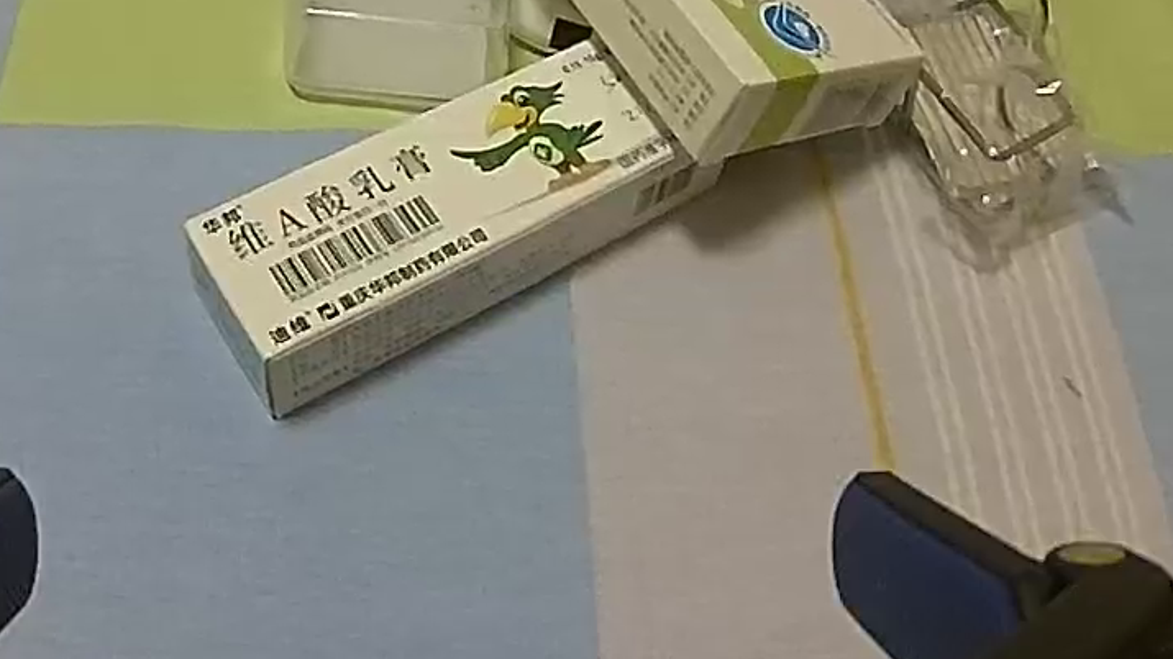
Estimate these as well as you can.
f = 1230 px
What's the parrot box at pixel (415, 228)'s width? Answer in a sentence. The breadth of the parrot box at pixel (415, 228) is about 4.5 centimeters.
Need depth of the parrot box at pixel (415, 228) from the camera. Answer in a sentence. The camera is separated from the parrot box at pixel (415, 228) by 25.8 centimeters.
